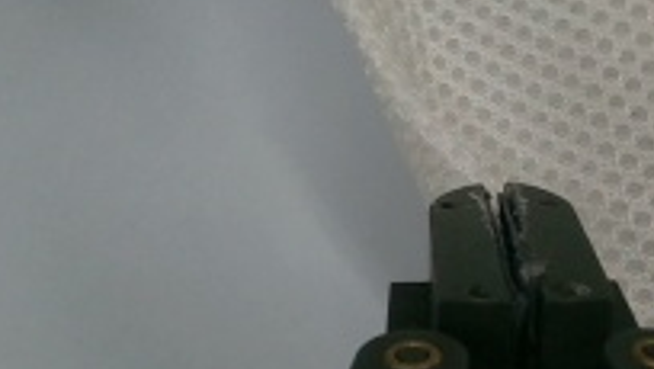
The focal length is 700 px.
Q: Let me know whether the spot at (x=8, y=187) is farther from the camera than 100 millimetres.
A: Yes.
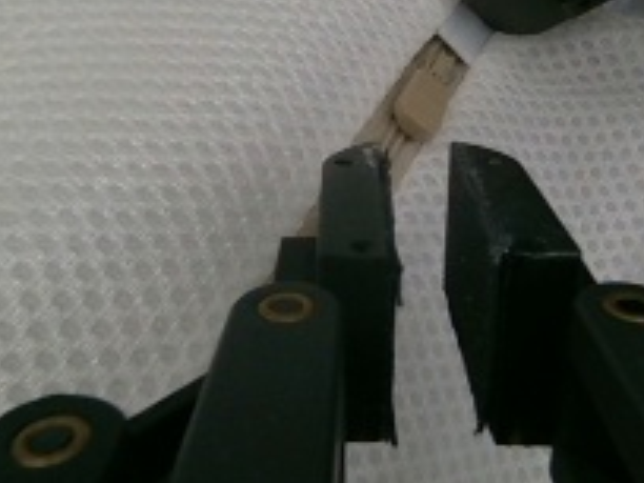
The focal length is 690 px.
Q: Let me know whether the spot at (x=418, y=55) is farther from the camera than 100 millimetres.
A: Yes.
